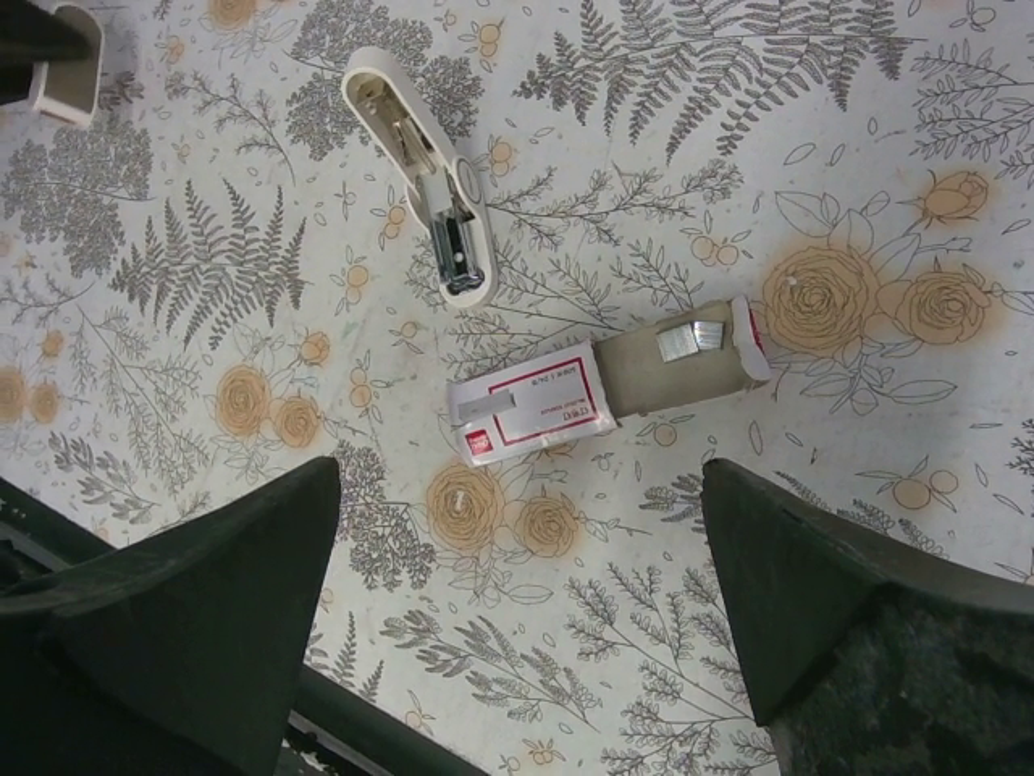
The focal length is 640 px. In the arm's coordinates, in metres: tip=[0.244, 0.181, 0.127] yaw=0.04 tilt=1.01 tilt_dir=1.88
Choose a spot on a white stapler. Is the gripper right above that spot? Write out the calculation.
White stapler: at (446, 198)
Spot straight below the gripper: (641, 463)
Gap right in the image ≈ -0.078 m
Gap up in the image ≈ 0.117 m
Image right, in the arm's axes = (cos(yaw), sin(yaw)) = (cos(0.04), sin(0.04)) = (0.999, 0.040)
Image up, in the arm's axes = (-sin(yaw), cos(yaw)) = (-0.040, 0.999)
Move = gap right * image right + gap up * image up = -0.078 * (0.999, 0.040) + 0.117 * (-0.040, 0.999) = (-0.083, 0.114) m
New position = tip + move = (0.244, 0.181) + (-0.083, 0.114) = (0.161, 0.295) m
Distance to move = sqrt((-0.083)^2 + 0.114^2) = 0.141 m
Lined up (within 0.02 m)? 0.141 >= 0.02, so no
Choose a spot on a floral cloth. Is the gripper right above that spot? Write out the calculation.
Floral cloth: at (223, 314)
Spot straight below the gripper: (641, 463)
Gap right in the image ≈ -0.235 m
Gap up in the image ≈ 0.083 m
Image right, in the arm's axes = (cos(yaw), sin(yaw)) = (cos(0.04), sin(0.04)) = (0.999, 0.040)
Image up, in the arm's axes = (-sin(yaw), cos(yaw)) = (-0.040, 0.999)
Move = gap right * image right + gap up * image up = -0.235 * (0.999, 0.040) + 0.083 * (-0.040, 0.999) = (-0.238, 0.074) m
New position = tip + move = (0.244, 0.181) + (-0.238, 0.074) = (0.006, 0.255) m
Distance to move = sqrt((-0.238)^2 + 0.074^2) = 0.249 m
Lined up (within 0.02 m)? 0.249 >= 0.02, so no
